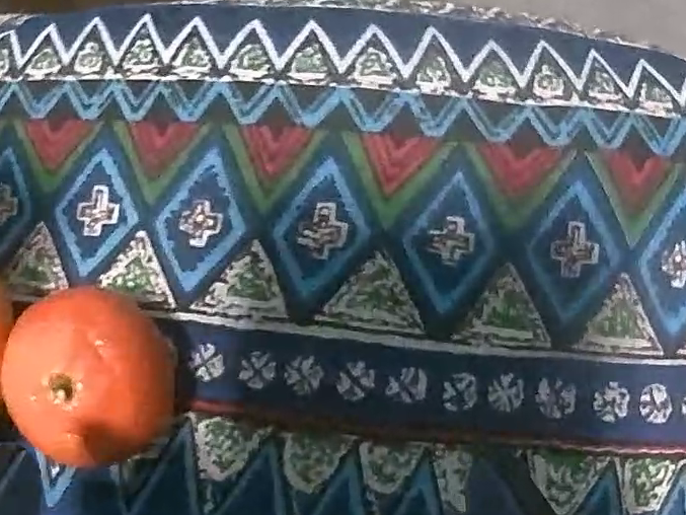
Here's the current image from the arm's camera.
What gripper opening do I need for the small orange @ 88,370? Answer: About 4.4 centimeters
